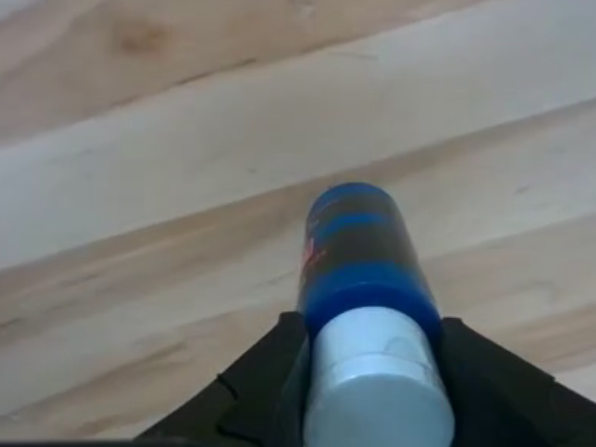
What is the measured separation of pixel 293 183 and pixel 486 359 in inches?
4.93

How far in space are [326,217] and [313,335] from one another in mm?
53

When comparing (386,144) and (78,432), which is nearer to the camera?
(386,144)

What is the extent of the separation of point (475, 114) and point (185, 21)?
10.8 centimetres

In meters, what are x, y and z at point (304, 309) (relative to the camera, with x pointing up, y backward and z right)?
(-0.018, -0.107, 0.001)

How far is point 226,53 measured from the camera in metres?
0.179

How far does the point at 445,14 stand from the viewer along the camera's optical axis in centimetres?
17.6

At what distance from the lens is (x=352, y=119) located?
0.187 metres

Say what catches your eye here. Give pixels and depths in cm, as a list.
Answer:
- blue paint bottle (358, 268): 11.0 cm

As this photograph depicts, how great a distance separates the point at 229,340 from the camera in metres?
0.220

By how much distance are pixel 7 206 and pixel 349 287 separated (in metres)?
0.156

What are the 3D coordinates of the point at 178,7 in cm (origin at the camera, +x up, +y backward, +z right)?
(7.2, -17.4, -4.0)

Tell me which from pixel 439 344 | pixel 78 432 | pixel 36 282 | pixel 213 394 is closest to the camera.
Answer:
pixel 213 394

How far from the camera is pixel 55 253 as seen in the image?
20.5cm

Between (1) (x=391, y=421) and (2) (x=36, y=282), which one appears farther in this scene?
(2) (x=36, y=282)

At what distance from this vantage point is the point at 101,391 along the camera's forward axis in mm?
229

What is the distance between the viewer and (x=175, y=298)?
0.212 metres

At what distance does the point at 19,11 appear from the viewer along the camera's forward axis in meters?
0.174
